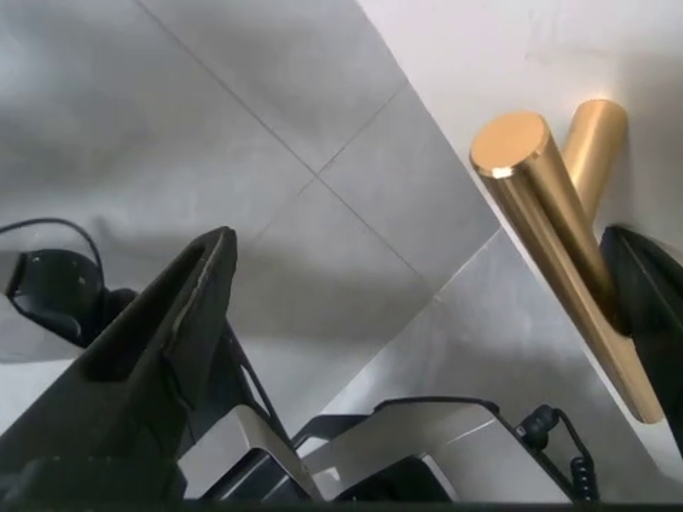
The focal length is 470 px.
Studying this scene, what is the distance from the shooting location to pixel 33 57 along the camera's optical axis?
480 millimetres

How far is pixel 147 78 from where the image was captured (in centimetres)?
51.5

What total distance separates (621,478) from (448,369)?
303 millimetres

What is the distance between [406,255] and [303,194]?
0.212m

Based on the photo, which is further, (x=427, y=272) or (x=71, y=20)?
(x=427, y=272)

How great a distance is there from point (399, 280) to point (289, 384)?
0.946 ft

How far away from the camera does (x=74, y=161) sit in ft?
1.804

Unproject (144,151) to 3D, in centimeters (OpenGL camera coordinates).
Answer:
(-22.8, 12.2, -56.1)

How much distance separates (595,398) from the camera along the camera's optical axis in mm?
618

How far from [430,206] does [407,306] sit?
0.205 metres

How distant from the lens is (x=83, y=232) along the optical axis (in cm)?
60.4

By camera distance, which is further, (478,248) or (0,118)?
(478,248)

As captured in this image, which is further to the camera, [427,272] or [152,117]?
[427,272]

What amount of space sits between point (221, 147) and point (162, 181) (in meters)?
0.084

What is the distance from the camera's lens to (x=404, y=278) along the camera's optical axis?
789 mm

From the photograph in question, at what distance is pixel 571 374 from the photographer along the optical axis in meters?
0.655

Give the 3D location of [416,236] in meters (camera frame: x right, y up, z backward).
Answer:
(0.123, 0.031, -0.745)

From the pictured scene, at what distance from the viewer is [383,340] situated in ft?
2.846

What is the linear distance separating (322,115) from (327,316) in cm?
34.9

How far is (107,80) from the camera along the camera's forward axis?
507 mm

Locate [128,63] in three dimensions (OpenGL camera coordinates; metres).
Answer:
(-0.221, 0.202, -0.502)
